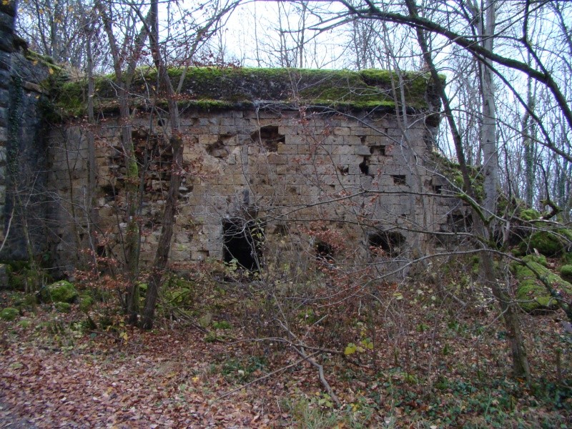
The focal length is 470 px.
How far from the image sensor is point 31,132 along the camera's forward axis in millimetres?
9289

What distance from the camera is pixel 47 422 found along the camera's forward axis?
13.4 ft

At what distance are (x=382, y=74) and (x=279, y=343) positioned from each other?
6108mm

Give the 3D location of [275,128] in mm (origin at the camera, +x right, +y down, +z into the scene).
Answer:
(-201, -1671, 9180)

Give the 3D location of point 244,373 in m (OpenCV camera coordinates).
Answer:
(-0.46, 1.74, 5.19)

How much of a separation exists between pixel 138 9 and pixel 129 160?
2.26m

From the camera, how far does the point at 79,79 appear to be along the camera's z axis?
29.3 feet

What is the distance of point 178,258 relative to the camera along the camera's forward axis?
29.2 feet

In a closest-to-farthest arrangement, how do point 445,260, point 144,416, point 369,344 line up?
point 144,416 < point 369,344 < point 445,260

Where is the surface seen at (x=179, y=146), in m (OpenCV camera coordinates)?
(-1.50, -0.96, 6.66)

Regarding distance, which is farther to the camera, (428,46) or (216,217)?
(216,217)

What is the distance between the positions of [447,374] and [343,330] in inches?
47.3

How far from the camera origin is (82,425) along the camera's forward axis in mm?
4059

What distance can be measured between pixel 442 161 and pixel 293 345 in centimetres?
535

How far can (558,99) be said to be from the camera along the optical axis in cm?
421

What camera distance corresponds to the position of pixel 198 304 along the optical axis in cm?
716

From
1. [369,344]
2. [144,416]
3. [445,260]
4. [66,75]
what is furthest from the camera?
[66,75]

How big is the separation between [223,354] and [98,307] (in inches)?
88.3

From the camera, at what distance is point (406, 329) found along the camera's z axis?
5.26 metres

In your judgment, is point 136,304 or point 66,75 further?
point 66,75

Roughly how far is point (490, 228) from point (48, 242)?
27.6ft

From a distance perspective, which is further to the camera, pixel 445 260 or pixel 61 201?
pixel 61 201

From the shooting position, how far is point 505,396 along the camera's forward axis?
4.49 meters
